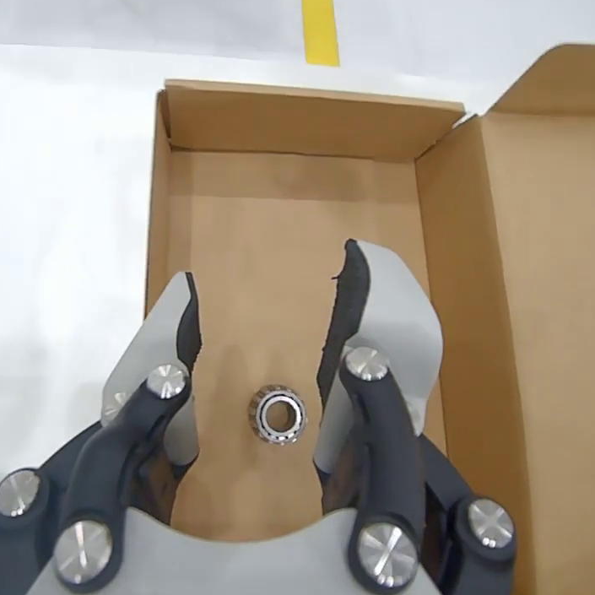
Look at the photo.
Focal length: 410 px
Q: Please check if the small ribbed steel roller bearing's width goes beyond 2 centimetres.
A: Yes
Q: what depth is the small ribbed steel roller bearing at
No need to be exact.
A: 27 centimetres
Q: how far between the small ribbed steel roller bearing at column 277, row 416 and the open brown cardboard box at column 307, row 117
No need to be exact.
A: 20 centimetres
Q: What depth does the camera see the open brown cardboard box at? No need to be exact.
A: 27 centimetres
